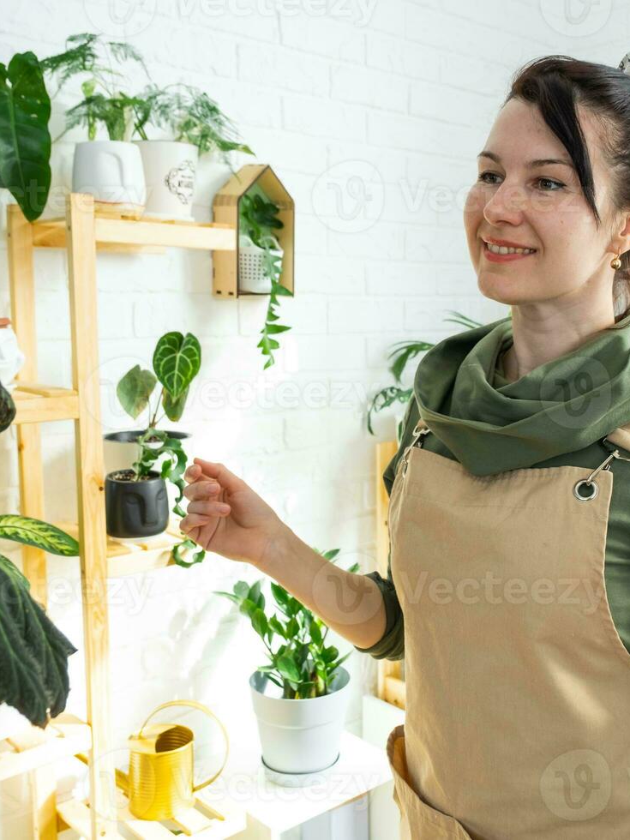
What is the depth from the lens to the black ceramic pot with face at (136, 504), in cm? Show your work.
Edge pixels: (131, 470), (131, 539)
Real size across the view ≈ 12.2 cm
Size in the image = 539 − 470 = 69 px
Focal length ≈ 910 px
Distance from the camera = focal length × real size ÷ size in the image = 910 × 12.2 ÷ 69 = 160.9 cm
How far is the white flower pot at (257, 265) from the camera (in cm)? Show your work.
Edge pixels: (246, 237), (246, 294)
Real size across the view ≈ 12.0 cm
Size in the image = 294 − 237 = 57 px
Distance from the camera = focal length × real size ÷ size in the image = 910 × 12.0 ÷ 57 = 191.6 cm
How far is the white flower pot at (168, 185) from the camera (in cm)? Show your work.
Edge pixels: (167, 140), (167, 220)
Real size across the view ≈ 14.3 cm
Size in the image = 220 − 140 = 80 px
Distance from the camera = focal length × real size ÷ size in the image = 910 × 14.3 ÷ 80 = 162.7 cm
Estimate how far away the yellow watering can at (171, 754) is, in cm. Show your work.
Edge pixels: (172, 700), (172, 820)
Real size across the view ≈ 22.7 cm
Size in the image = 820 − 700 = 120 px
Distance from the camera = focal length × real size ÷ size in the image = 910 × 22.7 ÷ 120 = 172.1 cm
